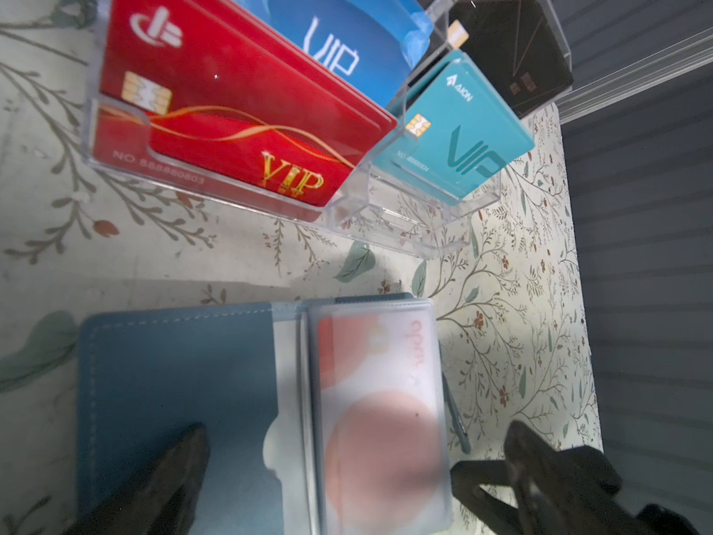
If the image were rotated 90 degrees counterclockwise, would the blue credit card at column 465, row 136 be below or above the red credit card at column 252, row 114? -> above
If the image gets a direction arrow showing which way the gripper must move to reach the blue credit card at column 465, row 136, does it point right or left? -> right
